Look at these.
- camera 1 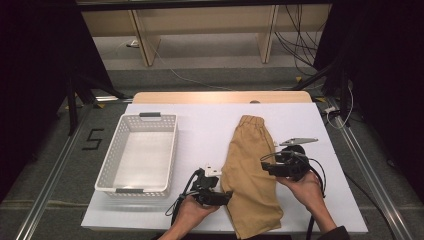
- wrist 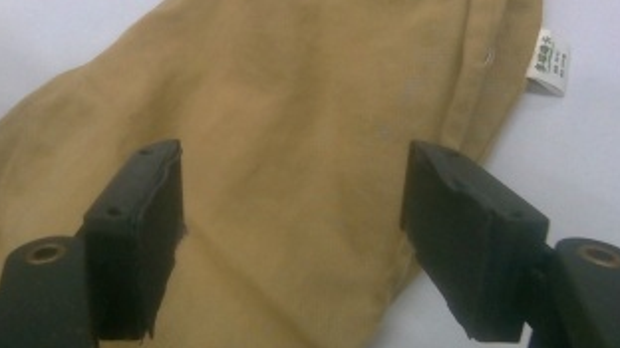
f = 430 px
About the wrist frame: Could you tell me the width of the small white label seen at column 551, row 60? 15 mm
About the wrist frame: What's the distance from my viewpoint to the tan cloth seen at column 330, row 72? 189 mm
